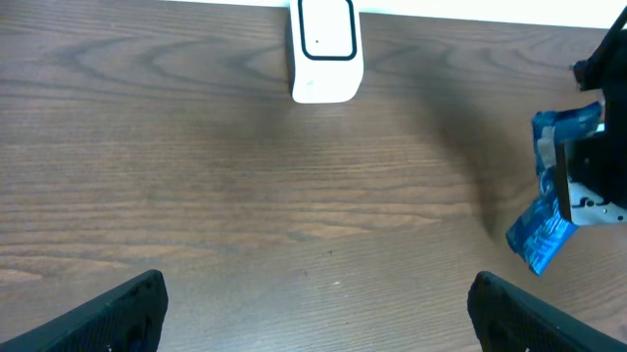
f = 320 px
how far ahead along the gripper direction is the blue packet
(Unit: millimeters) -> 199
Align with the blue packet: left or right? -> right
